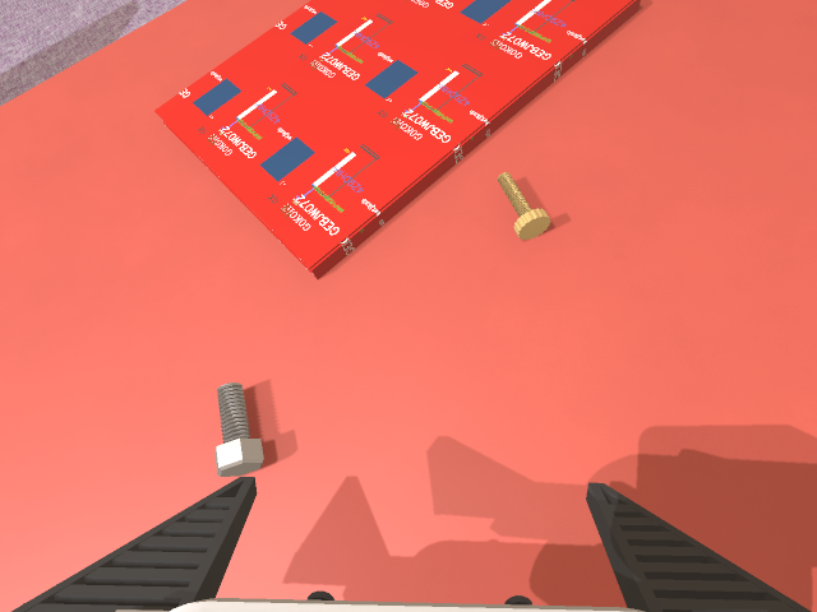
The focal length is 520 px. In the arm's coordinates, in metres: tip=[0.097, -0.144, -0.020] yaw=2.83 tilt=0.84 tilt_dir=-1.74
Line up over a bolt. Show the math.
Bolt: pixel (236, 435)
Going straight down, the gripper lands at: (438, 504)
Error right in the picture ≈ -0.073 m
Error up in the picture ≈ 0.022 m
Picture right, in the arm's axes = (cos(yaw), sin(yaw)) = (cos(2.83), sin(2.83)) = (-0.952, 0.307)
Picture up, in the arm's axes = (-sin(yaw), cos(yaw)) = (-0.307, -0.952)
Move = error right × picture right + error up × picture up = -0.073 × (-0.952, 0.307) + 0.022 × (-0.307, -0.952) = (0.063, -0.043) m
Goal = tip + move = (0.097, -0.144) + (0.063, -0.043) = (0.160, -0.187) m
Distance to move = √(0.063² + (-0.043)²) = 0.076 m
Already lined up (within 0.02 m)? 0.076 ≥ 0.02, so no
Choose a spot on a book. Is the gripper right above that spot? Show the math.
Book: pixel (373, 105)
Going straight down, the gripper lands at: (438, 504)
Error right in the picture ≈ -0.031 m
Error up in the picture ≈ 0.185 m
Picture right, in the arm's axes = (cos(yaw), sin(yaw)) = (cos(2.83), sin(2.83)) = (-0.952, 0.307)
Picture up, in the arm's axes = (-sin(yaw), cos(yaw)) = (-0.307, -0.952)
Move = error right × picture right + error up × picture up = -0.031 × (-0.952, 0.307) + 0.185 × (-0.307, -0.952) = (-0.027, -0.186) m
Goal = tip + move = (0.097, -0.144) + (-0.027, -0.186) = (0.070, -0.330) m
Distance to move = √((-0.027)² + (-0.186)²) = 0.188 m
Lined up (within 0.02 m)? 0.188 ≥ 0.02, so no
